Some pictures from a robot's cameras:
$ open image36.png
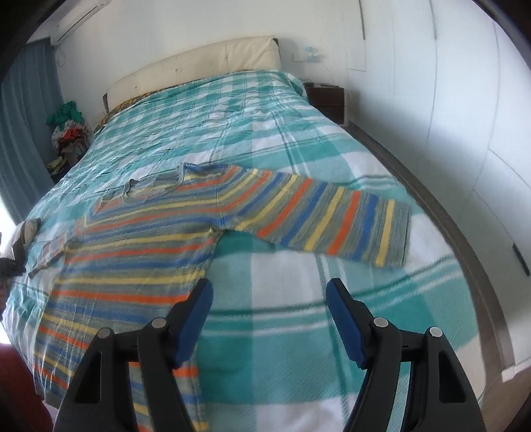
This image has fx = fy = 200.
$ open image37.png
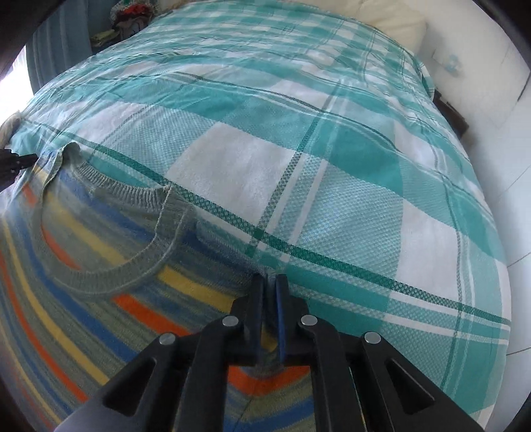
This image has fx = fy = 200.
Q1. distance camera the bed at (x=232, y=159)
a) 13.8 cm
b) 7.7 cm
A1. a

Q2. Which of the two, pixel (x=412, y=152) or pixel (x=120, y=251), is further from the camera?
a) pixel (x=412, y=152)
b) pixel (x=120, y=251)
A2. a

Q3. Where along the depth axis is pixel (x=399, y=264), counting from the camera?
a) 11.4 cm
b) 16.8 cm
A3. a

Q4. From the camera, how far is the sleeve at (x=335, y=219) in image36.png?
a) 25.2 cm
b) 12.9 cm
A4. a

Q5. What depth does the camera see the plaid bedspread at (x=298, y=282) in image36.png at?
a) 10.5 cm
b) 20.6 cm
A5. b

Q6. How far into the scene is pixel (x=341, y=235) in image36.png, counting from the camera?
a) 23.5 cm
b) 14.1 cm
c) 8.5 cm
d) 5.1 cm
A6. a

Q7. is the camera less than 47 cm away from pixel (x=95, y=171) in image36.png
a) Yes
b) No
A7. b

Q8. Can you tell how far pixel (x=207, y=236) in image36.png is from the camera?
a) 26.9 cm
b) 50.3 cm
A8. a

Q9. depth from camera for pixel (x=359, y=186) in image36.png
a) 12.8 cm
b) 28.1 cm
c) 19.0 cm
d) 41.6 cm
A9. b

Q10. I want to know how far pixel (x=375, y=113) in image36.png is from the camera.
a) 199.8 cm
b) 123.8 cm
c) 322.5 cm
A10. b

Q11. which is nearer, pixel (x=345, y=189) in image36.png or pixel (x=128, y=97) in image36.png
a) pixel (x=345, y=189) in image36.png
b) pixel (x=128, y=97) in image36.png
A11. a

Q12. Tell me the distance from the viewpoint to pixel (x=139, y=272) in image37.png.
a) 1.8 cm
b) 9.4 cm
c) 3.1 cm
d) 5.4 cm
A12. b

